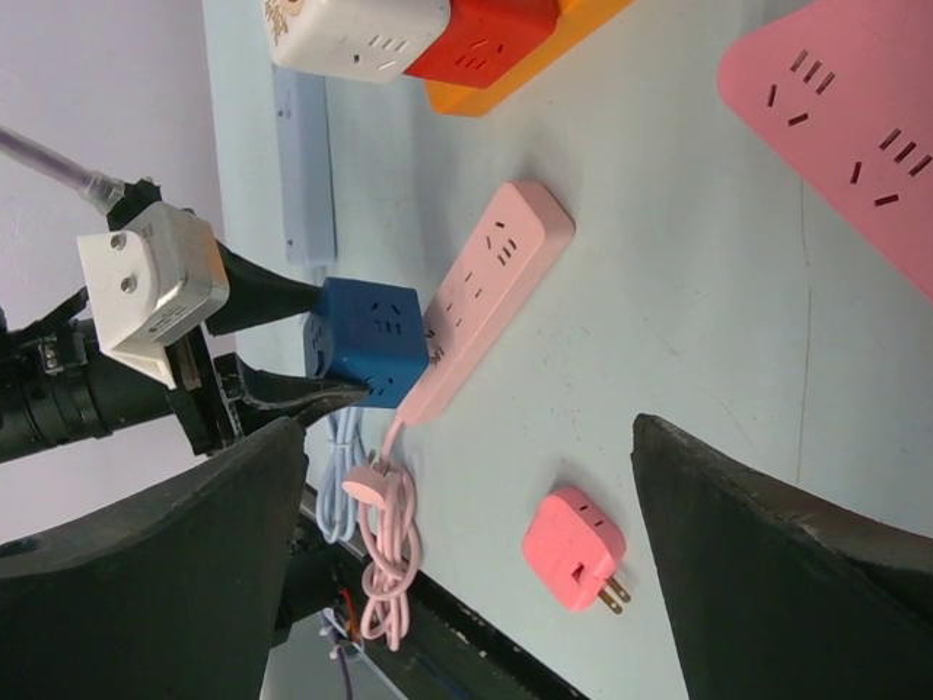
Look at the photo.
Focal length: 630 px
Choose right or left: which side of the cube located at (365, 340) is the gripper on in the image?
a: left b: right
b
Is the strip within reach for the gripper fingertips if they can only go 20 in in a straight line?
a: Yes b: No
a
